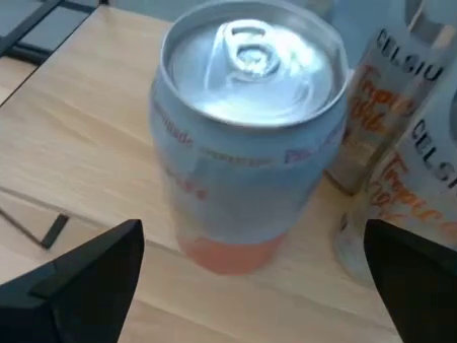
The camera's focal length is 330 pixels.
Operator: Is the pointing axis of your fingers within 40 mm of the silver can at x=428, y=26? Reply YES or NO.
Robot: NO
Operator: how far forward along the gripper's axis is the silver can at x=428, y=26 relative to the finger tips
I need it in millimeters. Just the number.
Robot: 39
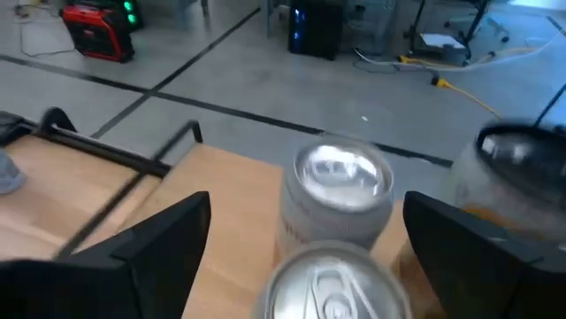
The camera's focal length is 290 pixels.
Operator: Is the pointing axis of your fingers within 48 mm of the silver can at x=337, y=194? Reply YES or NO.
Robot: YES
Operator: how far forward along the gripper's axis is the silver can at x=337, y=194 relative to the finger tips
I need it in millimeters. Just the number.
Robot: 36
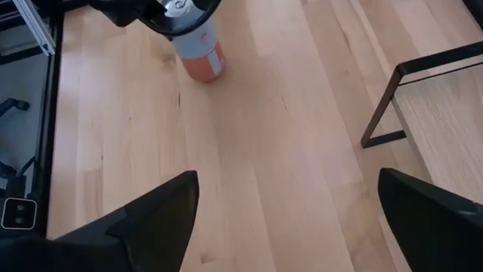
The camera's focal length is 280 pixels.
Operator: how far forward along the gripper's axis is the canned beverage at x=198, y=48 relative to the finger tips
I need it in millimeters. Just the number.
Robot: 302
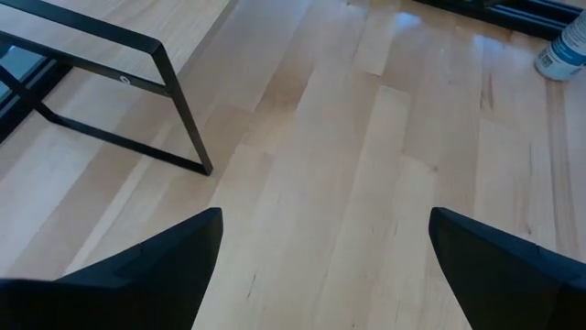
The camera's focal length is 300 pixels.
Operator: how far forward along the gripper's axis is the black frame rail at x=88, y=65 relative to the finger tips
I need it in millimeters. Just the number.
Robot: 119
